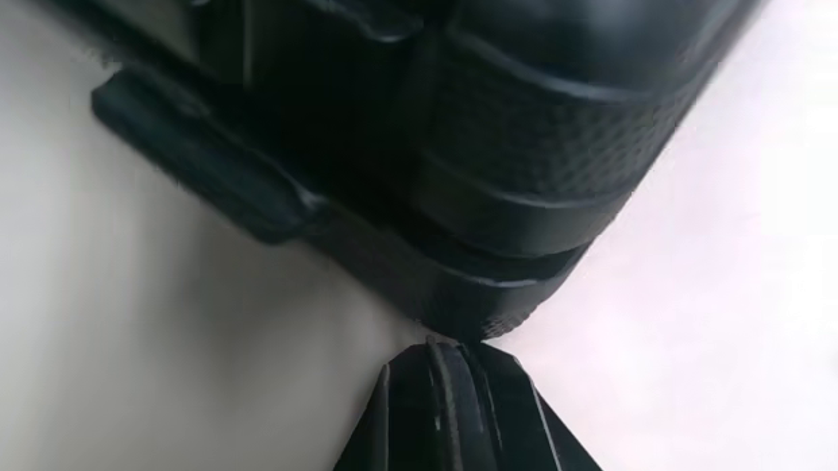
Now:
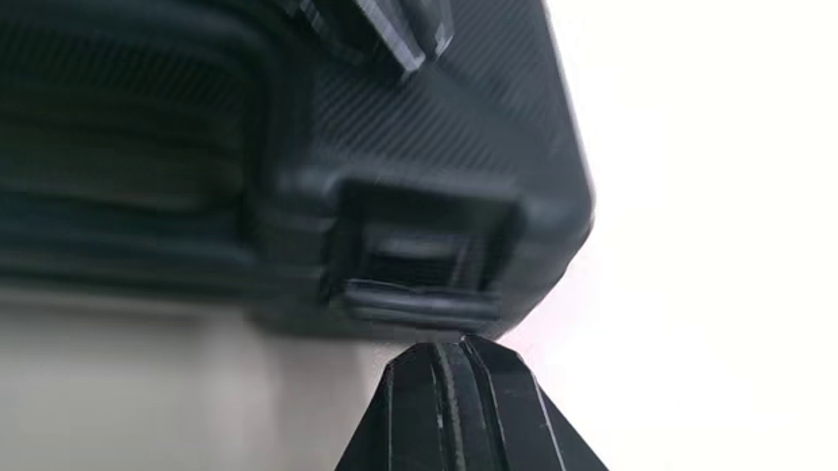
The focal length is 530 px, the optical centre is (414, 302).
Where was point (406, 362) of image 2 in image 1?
on the gripper
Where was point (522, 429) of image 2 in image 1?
on the gripper
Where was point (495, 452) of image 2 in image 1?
on the gripper
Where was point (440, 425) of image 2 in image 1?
on the gripper
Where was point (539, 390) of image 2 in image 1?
on the gripper
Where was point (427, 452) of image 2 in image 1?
on the gripper
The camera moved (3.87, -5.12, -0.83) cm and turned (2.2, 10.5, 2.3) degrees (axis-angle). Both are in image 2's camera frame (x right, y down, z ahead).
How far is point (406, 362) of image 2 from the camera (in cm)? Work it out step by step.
Same point in image 1: it moves with the camera, so can't triangulate
Depth: about 8.3 cm
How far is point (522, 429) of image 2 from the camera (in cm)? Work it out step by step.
Same point in image 1: it moves with the camera, so can't triangulate
Depth: about 6.4 cm
